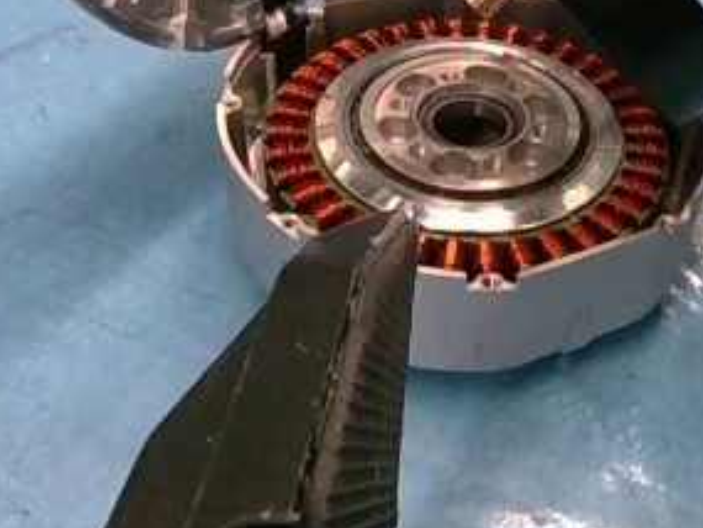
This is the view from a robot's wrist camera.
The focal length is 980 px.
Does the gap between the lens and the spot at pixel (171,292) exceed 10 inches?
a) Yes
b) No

b

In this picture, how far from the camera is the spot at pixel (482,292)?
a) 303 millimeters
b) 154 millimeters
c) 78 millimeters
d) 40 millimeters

b

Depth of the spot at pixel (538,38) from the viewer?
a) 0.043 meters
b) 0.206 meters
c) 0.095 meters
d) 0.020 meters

b

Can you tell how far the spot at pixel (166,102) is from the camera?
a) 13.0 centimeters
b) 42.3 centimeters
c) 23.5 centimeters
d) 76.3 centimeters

c

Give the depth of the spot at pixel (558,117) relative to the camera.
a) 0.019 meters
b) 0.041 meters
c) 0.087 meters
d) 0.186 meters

d

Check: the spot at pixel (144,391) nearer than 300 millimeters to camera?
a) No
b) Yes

b

